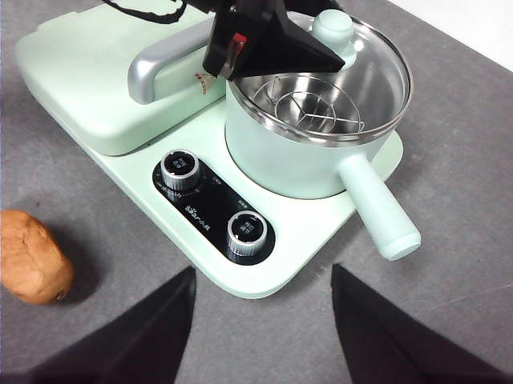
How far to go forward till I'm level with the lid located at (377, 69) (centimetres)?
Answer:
About 23.2cm
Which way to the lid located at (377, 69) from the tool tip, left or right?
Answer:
Right
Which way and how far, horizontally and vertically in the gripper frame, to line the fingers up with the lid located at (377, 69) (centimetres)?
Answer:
Right: 10.1cm, up: 5.7cm
